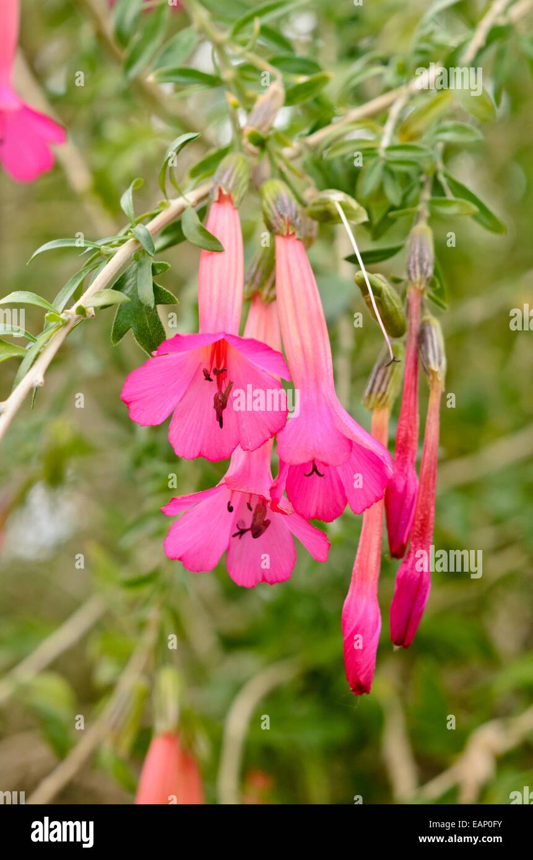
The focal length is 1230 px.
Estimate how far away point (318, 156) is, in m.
0.336
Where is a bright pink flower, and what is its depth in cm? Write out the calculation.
Pixel: (242, 510)
Opposite edges: (238, 582), (261, 301)
Size in the image = √((261 − 238)² + (582 − 301)²) = 282 px
Actual size ≈ 6.9 cm
Distance = focal length × actual size ÷ size in the image = 1230 × 6.9 ÷ 282 = 30.1 cm
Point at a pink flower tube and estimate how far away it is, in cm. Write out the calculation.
Pixel: (321, 417)
Opposite edges: (275, 182), (339, 515)
Size in the image = √((339 − 275)² + (515 − 182)²) = 339 px
Actual size ≈ 7.8 cm
Distance = focal length × actual size ÷ size in the image = 1230 × 7.8 ÷ 339 = 28.3 cm
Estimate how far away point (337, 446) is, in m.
0.275
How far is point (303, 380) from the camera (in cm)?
28.7
